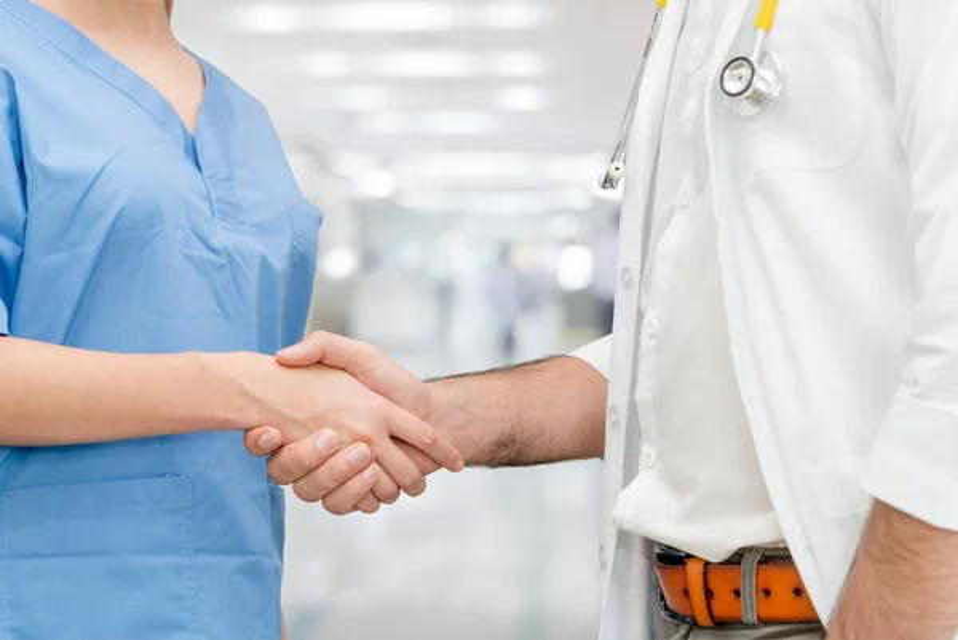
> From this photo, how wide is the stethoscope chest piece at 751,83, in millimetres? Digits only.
46
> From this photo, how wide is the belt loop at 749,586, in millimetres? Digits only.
12
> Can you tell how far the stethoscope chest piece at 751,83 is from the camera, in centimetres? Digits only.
109.6
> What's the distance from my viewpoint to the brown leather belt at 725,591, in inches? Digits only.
45.1
